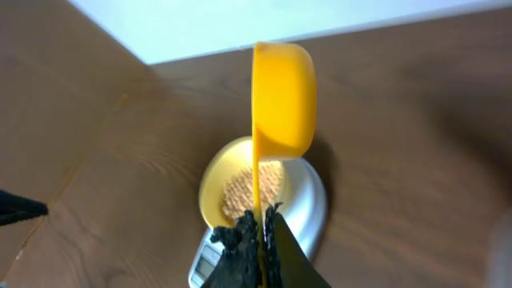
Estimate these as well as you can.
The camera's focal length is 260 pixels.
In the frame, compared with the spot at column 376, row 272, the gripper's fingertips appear higher.
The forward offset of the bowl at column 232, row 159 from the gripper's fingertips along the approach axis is 0.237 metres.
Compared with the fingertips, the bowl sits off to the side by 0.030 metres to the left.
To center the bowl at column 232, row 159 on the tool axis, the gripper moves 0.030 metres to the left and 0.095 metres down.
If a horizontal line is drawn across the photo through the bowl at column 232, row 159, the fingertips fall below it.
